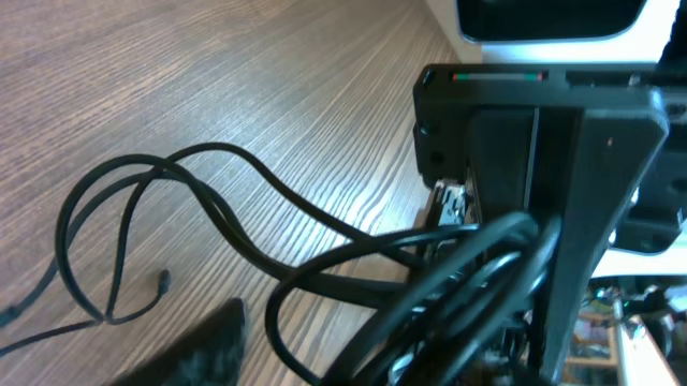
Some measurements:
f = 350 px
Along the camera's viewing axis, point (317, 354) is 33.2 cm out.
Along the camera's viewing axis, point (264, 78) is 37.2 cm out.
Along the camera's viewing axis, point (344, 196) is 41.2 cm out.
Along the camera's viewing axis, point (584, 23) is 9.2 cm out.
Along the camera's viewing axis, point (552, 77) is 11.0 cm out.
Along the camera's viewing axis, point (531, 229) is 9.2 cm out.
